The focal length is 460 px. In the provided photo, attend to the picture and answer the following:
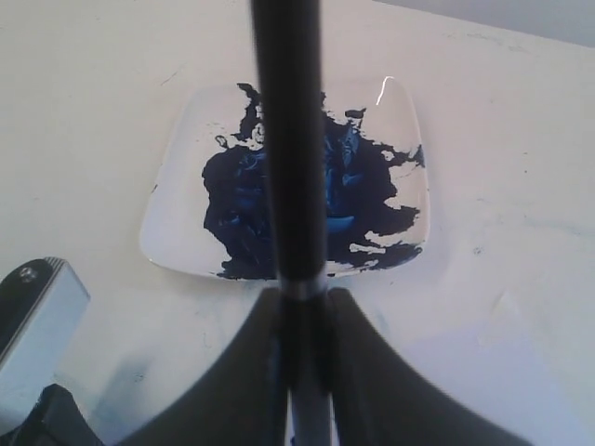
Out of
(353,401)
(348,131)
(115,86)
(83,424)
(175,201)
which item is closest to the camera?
(353,401)

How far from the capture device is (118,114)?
515 mm

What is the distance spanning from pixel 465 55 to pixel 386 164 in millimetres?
196

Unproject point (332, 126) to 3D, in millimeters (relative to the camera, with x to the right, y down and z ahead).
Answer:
(35, -76, 458)

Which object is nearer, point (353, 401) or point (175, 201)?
point (353, 401)

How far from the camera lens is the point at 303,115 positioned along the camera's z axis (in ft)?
0.24

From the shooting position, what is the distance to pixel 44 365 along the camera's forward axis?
185 mm

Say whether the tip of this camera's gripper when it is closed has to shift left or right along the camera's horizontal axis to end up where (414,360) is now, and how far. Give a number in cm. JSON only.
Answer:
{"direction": "right", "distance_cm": 7.6}

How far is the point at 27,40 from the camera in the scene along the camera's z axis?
0.65 meters

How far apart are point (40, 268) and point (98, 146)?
12.19 inches

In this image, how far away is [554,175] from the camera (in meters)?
0.39

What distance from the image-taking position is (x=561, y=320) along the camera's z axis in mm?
313

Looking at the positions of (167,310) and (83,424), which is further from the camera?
(167,310)

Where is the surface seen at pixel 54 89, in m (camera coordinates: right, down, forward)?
(-0.294, -0.137, 0.560)

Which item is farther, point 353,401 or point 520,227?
point 520,227

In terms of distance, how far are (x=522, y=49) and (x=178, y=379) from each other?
48.0cm

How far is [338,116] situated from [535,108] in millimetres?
190

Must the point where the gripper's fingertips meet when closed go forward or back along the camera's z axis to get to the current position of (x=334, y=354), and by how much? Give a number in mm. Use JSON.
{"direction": "back", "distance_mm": 26}

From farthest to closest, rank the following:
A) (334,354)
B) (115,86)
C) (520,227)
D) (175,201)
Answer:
(115,86), (175,201), (520,227), (334,354)

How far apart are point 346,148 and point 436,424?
0.38 meters

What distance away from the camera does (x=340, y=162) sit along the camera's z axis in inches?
16.74

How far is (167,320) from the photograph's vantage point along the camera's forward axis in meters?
0.35

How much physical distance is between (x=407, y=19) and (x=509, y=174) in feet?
0.90

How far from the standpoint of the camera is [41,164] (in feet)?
1.55

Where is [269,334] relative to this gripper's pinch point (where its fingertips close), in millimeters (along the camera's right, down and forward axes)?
(-7, -7, -26)

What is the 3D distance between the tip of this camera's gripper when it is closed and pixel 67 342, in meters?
0.13

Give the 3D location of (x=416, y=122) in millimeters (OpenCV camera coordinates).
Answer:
(114, -77, 436)
